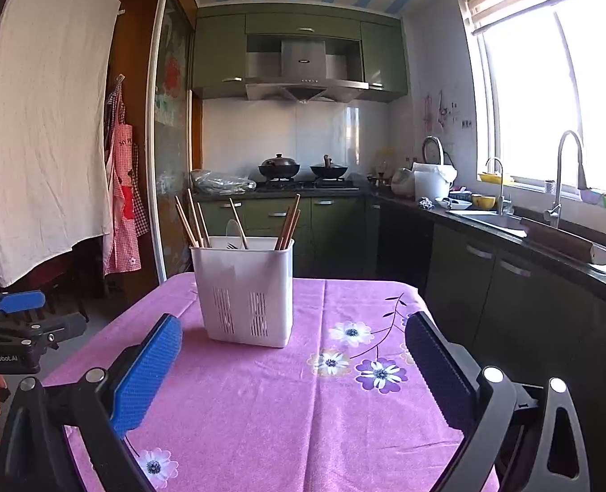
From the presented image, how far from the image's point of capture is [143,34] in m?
0.970

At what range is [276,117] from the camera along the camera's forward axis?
2.207m

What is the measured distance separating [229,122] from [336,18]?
4.271ft

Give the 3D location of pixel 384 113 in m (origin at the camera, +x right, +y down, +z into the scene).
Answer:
(0.794, -1.261, 2.337)

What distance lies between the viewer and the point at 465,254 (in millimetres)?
905

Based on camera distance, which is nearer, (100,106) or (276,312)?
(276,312)

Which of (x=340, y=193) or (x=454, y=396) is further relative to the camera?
(x=340, y=193)

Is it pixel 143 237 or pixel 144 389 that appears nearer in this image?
pixel 144 389

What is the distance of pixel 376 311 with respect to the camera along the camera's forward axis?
1.631ft

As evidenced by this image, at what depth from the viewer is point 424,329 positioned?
0.094 meters

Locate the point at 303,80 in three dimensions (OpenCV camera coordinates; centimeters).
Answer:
(1.5, -121.2, 176.4)

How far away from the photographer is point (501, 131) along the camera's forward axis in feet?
4.188

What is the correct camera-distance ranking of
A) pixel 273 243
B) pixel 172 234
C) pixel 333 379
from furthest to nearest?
pixel 172 234, pixel 273 243, pixel 333 379

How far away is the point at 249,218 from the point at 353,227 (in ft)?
2.469

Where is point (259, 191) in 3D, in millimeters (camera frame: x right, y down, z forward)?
(-307, -381, 1901)

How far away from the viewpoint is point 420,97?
6.105 feet

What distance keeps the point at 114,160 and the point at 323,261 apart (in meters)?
1.553

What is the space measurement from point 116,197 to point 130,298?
61.2cm

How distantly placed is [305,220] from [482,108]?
4.792 ft

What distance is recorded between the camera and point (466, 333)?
88.5 centimetres

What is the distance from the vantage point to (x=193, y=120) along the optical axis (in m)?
1.940

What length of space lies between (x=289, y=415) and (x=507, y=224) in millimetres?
1227

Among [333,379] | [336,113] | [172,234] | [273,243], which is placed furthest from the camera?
[336,113]
